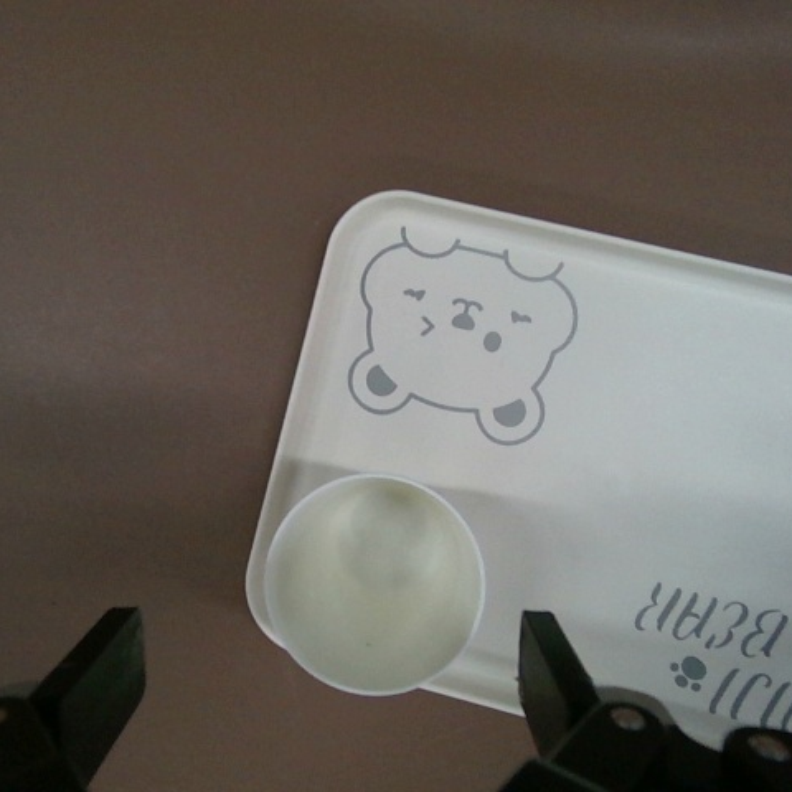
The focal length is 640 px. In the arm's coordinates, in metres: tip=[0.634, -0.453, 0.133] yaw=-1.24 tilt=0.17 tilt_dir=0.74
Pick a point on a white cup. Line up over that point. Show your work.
White cup: at (375, 565)
Going straight down, the gripper lands at: (370, 553)
Offset right in the picture: about 0.002 m
Offset up in the picture: about -0.006 m
Picture right, in the arm's axes = (cos(yaw), sin(yaw)) = (cos(-1.24), sin(-1.24)) = (0.325, -0.946)
Picture up, in the arm's axes = (-sin(yaw), cos(yaw)) = (0.946, 0.325)
Move = offset right * picture right + offset up * picture up = 0.002 * (0.325, -0.946) + (-0.006) * (0.946, 0.325) = (-0.005, -0.004) m
New position = tip + move = (0.634, -0.453) + (-0.005, -0.004) = (0.629, -0.457) m
Length of the move = sqrt((-0.005)^2 + (-0.004)^2) = 0.006 m
Already lined up (within 0.02 m)? 0.006 < 0.02, so yes
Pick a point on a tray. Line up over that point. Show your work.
Tray: at (654, 428)
Going straight down, the gripper lands at: (370, 553)
Offset right in the picture: about 0.133 m
Offset up in the picture: about 0.057 m
Picture right, in the arm's axes = (cos(yaw), sin(yaw)) = (cos(-1.24), sin(-1.24)) = (0.325, -0.946)
Picture up, in the arm's axes = (-sin(yaw), cos(yaw)) = (0.946, 0.325)
Move = offset right * picture right + offset up * picture up = 0.133 * (0.325, -0.946) + 0.057 * (0.946, 0.325) = (0.097, -0.107) m
New position = tip + move = (0.634, -0.453) + (0.097, -0.107) = (0.731, -0.560) m
Length of the move = sqrt(0.097^2 + (-0.107)^2) = 0.144 m
Already lined up (within 0.02 m)? 0.144 >= 0.02, so no
